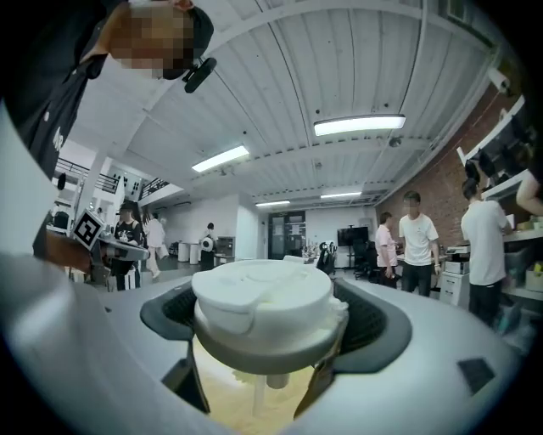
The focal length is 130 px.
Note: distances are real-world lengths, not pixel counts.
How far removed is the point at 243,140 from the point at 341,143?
6.056 ft

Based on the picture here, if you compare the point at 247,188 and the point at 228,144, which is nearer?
the point at 228,144

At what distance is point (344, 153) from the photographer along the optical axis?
214.0 cm

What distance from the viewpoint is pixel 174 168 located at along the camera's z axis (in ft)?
9.486

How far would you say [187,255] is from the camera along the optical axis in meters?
4.475

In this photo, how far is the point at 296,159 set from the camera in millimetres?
2453

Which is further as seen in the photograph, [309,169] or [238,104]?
[309,169]

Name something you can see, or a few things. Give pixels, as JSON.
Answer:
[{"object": "white lid", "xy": [261, 300]}]

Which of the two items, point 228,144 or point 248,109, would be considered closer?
point 248,109

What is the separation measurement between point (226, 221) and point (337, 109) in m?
4.161

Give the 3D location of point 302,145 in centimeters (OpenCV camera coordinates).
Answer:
(64.2, -135.9, 226.8)

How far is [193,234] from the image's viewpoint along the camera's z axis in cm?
467.8

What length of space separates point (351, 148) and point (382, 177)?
213.8cm

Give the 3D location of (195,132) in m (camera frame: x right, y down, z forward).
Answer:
(-1.307, -1.478, 1.845)

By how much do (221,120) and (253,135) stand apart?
595mm

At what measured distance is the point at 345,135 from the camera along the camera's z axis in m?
1.877

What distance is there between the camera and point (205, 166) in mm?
2193

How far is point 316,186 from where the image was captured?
13.177ft
